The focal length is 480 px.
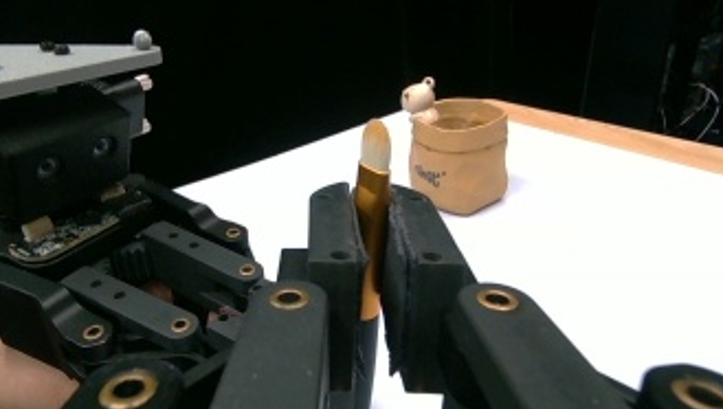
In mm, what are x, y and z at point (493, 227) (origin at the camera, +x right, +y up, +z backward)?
(103, -18, -386)

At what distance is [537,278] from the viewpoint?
0.325m

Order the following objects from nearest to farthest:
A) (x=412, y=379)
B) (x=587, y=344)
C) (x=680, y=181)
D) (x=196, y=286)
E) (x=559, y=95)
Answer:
1. (x=412, y=379)
2. (x=196, y=286)
3. (x=587, y=344)
4. (x=680, y=181)
5. (x=559, y=95)

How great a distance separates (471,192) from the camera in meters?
0.396

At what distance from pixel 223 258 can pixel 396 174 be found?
1.175 feet

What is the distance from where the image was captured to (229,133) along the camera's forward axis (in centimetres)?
88.5

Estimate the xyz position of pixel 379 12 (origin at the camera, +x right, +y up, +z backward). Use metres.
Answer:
(0.038, 0.425, -1.060)

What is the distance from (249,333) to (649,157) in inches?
19.35

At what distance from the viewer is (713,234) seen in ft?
1.141

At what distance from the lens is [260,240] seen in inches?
15.95

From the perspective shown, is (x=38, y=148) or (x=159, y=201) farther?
(x=159, y=201)

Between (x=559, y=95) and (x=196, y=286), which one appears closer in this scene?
(x=196, y=286)

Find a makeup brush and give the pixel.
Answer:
(372, 163)

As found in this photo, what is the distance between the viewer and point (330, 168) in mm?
525

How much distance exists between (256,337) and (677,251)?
354 mm

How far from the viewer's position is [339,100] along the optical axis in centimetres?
103.7

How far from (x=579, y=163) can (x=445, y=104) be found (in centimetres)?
14.6

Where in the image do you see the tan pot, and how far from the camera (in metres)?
[458,159], 0.386 metres

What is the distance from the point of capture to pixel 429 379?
83 millimetres
